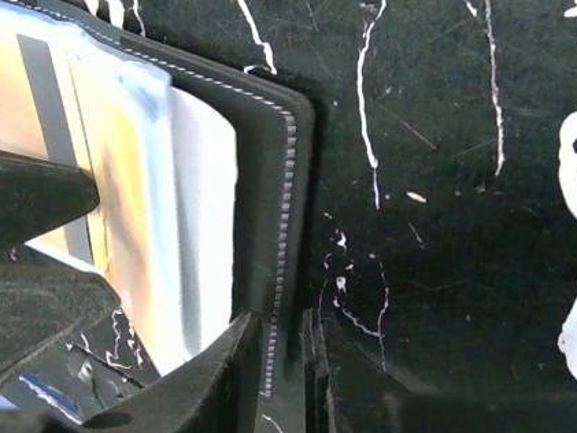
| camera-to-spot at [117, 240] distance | 18.4 centimeters. |
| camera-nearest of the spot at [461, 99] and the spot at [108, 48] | The spot at [461, 99]. |
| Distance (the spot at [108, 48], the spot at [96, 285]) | 6.5 centimeters. |
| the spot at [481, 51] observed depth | 9.7 centimeters. |
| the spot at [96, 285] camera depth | 13.8 centimeters. |
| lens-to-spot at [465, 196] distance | 11.0 centimeters. |
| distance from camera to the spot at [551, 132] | 9.5 centimeters. |
